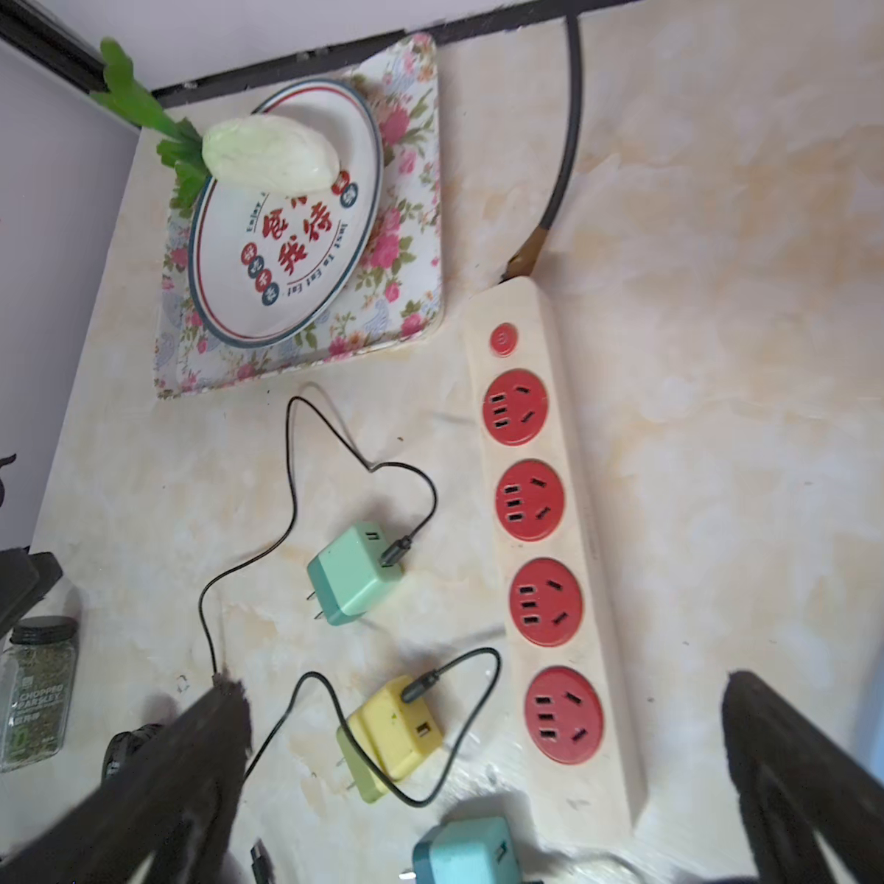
The beige power strip has a width of 2 inches.
From the lens, the beige power strip is about 9 inches away.
Between the plate and the green charger adapter @ 353,572, the one more in the foreground is the green charger adapter.
